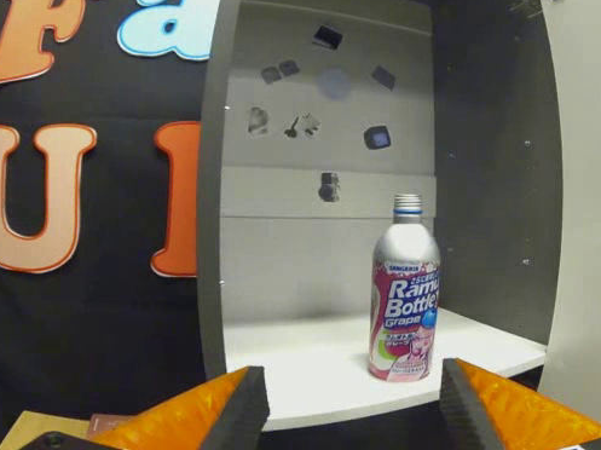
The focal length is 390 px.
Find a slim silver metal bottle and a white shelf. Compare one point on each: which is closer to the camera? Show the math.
Slim silver metal bottle: at (404, 292), depth ≈ 32.7 cm
White shelf: at (315, 364), depth ≈ 38.3 cm
Compare the depths: 32.7 < 38.3
Answer: slim silver metal bottle
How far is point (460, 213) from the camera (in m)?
0.575
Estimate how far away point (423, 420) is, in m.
0.548
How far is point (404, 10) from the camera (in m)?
0.630
